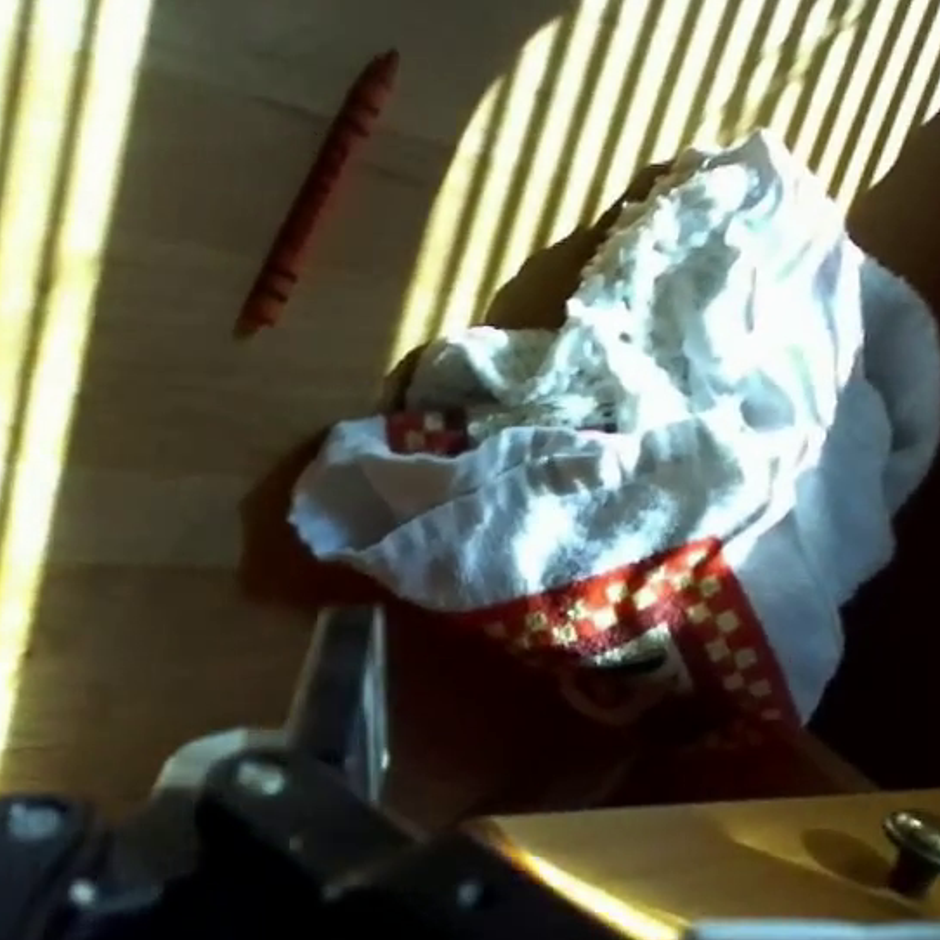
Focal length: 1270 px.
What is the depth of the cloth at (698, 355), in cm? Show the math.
Actual size ≈ 18.2 cm
Edge pixels: (519, 658), (807, 172)
Apparent size = √((807 − 519)² + (658 − 172)²) = 565 px
Depth = focal length × actual size ÷ apparent size = 1270 × 18.2 ÷ 565 = 40.9 cm
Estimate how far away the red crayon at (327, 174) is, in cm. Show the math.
Actual size ≈ 8.9 cm
Edge pixels: (248, 333), (389, 53)
Apparent size = √((389 − 248)² + (333 − 53)²) = 313 px
Depth = focal length × actual size ÷ apparent size = 1270 × 8.9 ÷ 313 = 36.1 cm
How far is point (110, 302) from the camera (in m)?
0.350
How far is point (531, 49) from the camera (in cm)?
38.3
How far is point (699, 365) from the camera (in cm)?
40.6
